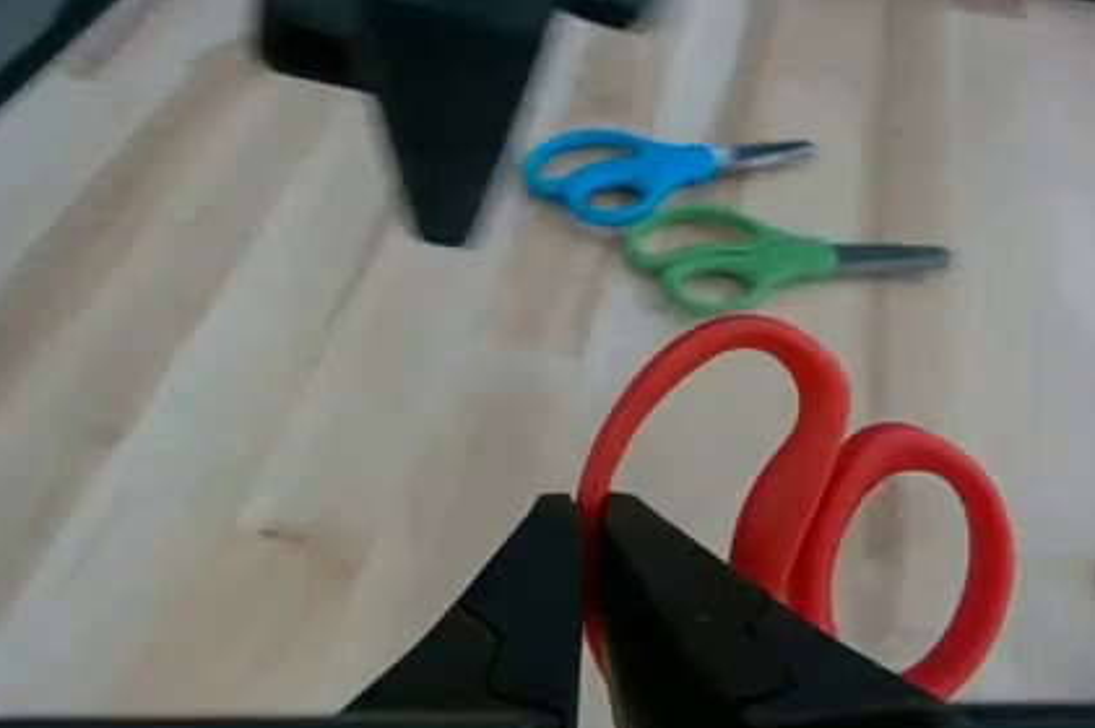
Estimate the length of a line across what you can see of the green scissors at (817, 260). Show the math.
True size ~ 12.5 cm
Opposite edges: (628, 260), (950, 260)
Size in the image = 950 - 628 = 322 px
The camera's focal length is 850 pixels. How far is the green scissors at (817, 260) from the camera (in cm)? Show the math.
Distance from the camera = focal length * true size / size in the image = 850 * 12.5 / 322 = 33.0 cm
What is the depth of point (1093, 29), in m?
0.439
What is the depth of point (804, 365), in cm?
10.5
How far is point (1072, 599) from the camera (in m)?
0.249
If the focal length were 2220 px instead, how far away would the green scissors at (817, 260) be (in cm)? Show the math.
Distance from the camera = focal length * true size / size in the image = 2220 * 12.5 / 322 = 86.2 cm
